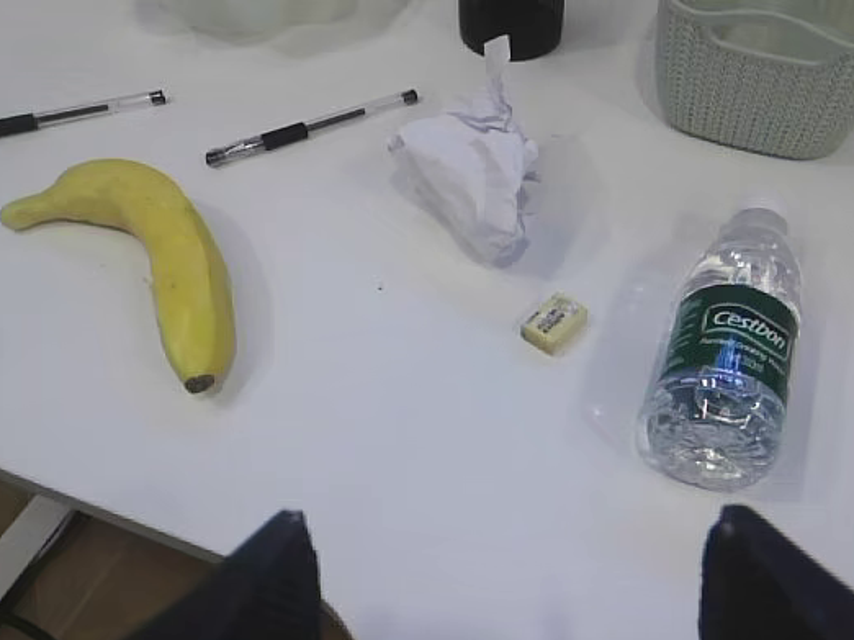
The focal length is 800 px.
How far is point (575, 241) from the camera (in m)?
0.486
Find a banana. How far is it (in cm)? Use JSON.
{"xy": [110, 192], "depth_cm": 45.4}
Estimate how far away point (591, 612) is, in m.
0.344
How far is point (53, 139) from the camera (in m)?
0.535
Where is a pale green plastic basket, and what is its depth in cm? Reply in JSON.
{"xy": [776, 77], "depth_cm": 48.4}
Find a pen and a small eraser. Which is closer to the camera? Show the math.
Pen: pixel (300, 131), depth ≈ 53.7 cm
Small eraser: pixel (561, 318), depth ≈ 43.1 cm
Compare the depths: 43.1 < 53.7
Closer: small eraser
